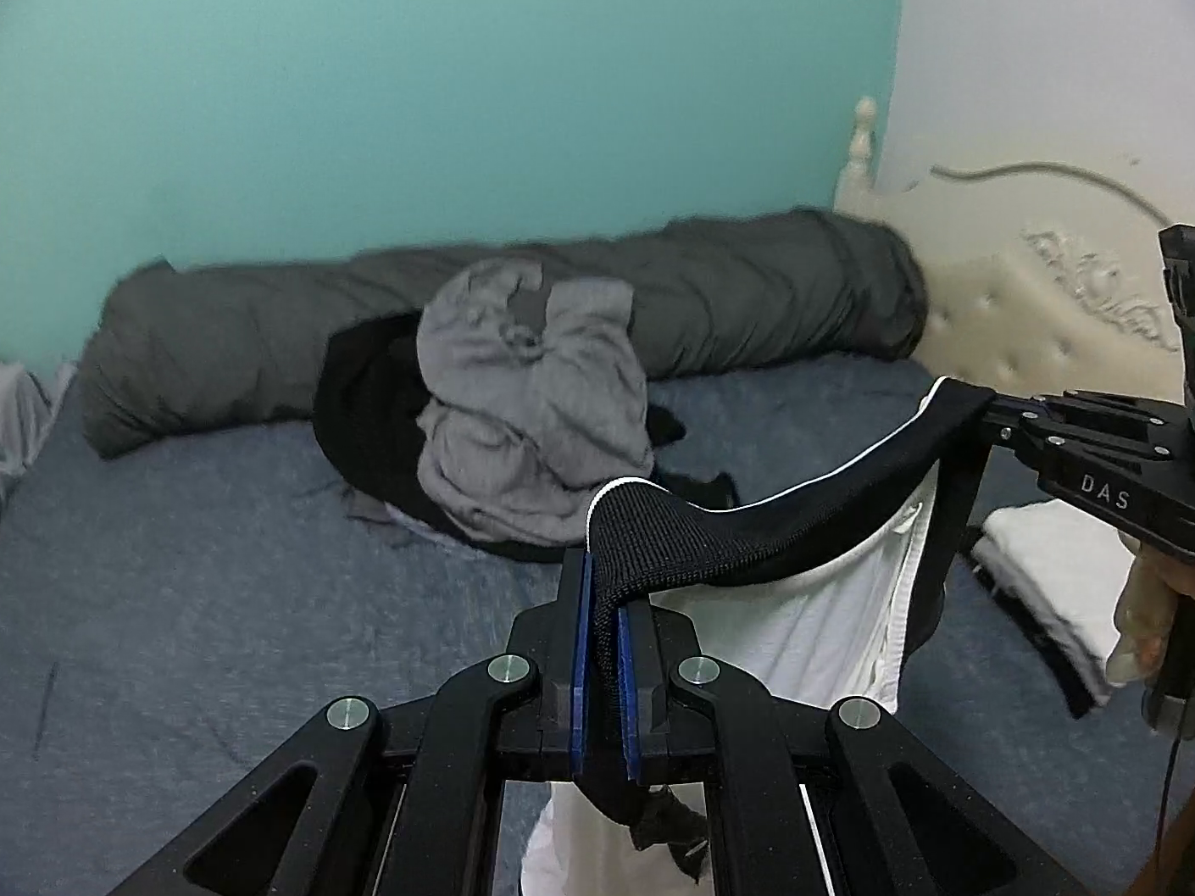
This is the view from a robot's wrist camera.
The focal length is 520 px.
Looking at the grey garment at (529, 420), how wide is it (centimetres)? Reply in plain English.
Measured across, the grey garment at (529, 420) comes to 32.1 centimetres.
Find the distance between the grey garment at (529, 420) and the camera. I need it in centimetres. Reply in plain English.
The depth of the grey garment at (529, 420) is 63.9 centimetres.
